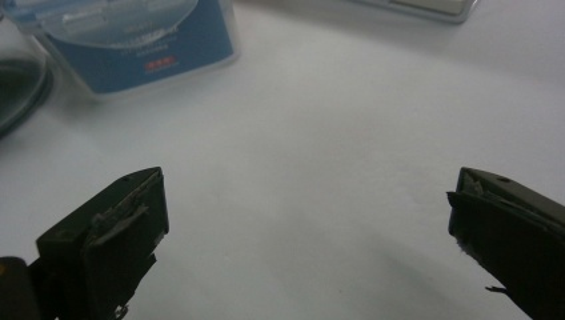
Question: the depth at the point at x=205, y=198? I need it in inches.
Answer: 5.8

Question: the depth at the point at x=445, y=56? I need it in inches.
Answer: 7.4

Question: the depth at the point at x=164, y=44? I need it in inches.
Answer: 7.1

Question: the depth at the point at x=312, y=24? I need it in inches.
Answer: 9.0

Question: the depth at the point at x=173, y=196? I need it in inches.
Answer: 5.9

